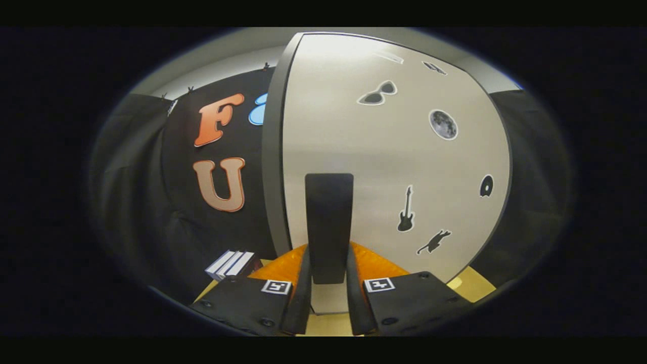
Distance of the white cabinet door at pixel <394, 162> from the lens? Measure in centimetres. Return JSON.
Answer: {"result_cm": 13.2}
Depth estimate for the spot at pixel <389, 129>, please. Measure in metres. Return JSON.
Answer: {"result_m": 0.125}
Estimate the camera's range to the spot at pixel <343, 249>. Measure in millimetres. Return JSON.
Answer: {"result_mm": 118}
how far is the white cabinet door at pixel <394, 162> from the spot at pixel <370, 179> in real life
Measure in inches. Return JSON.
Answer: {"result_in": 1.1}
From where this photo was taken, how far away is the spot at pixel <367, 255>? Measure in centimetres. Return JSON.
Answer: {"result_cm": 11.2}
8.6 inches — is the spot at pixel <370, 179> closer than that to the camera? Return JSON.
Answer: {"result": true}
